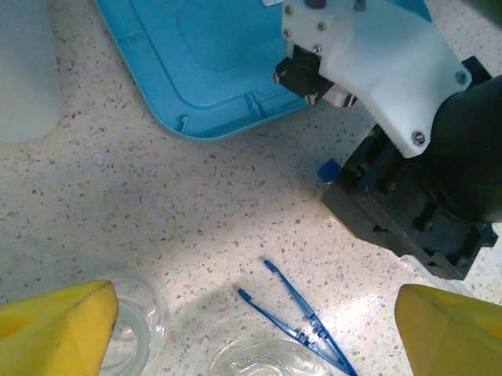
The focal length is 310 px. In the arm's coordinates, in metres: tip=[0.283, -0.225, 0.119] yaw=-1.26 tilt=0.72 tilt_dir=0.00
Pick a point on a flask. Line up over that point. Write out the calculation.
Flask: at (259, 364)
Going straight down, the gripper lands at: (213, 274)
Gap right in the picture ≈ 0.031 m
Gap up in the picture ≈ -0.055 m
Picture right, in the arm's axes = (cos(yaw), sin(yaw)) = (cos(-1.26), sin(-1.26)) = (0.306, -0.952)
Picture up, in the arm's axes = (-sin(yaw), cos(yaw)) = (0.952, 0.306)
Move = gap right · picture right + gap up · picture up = 0.031 · (0.306, -0.952) + (-0.055) · (0.952, 0.306) = (-0.043, -0.046) m
Target = tip + move = (0.283, -0.225) + (-0.043, -0.046) = (0.240, -0.271) m
Distance to move = √((-0.043)² + (-0.046)²) = 0.063 m
Lined up already (within 0.02 m)? 0.063 ≥ 0.02, so no
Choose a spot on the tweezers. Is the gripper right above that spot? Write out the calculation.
Tweezers: at (314, 320)
Going straight down, the gripper lands at: (213, 274)
Gap right in the picture ≈ 0.069 m
Gap up in the picture ≈ -0.031 m
Picture right, in the arm's axes = (cos(yaw), sin(yaw)) = (cos(-1.26), sin(-1.26)) = (0.306, -0.952)
Picture up, in the arm's axes = (-sin(yaw), cos(yaw)) = (0.952, 0.306)
Move = gap right · picture right + gap up · picture up = 0.069 · (0.306, -0.952) + (-0.031) · (0.952, 0.306) = (-0.008, -0.075) m
Target = tip + move = (0.283, -0.225) + (-0.008, -0.075) = (0.275, -0.300) m
Distance to move = √((-0.008)² + (-0.075)²) = 0.075 m
Lined up (within 0.02 m)? 0.075 ≥ 0.02, so no
